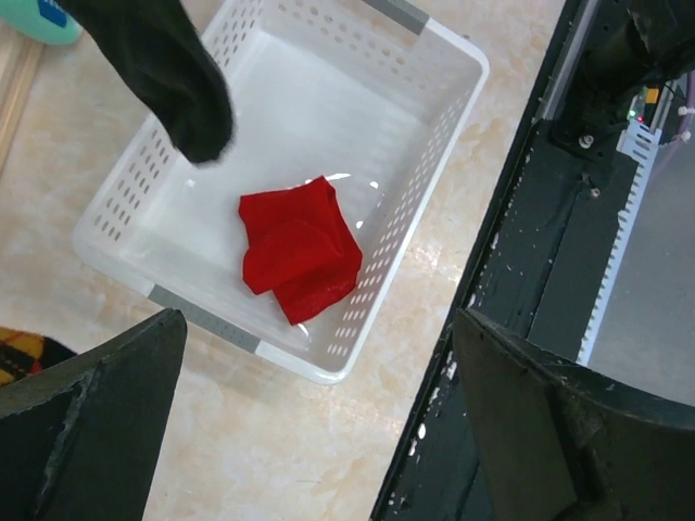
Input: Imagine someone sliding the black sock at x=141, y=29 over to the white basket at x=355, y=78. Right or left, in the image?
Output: right
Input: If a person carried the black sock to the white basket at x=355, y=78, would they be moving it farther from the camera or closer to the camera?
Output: farther
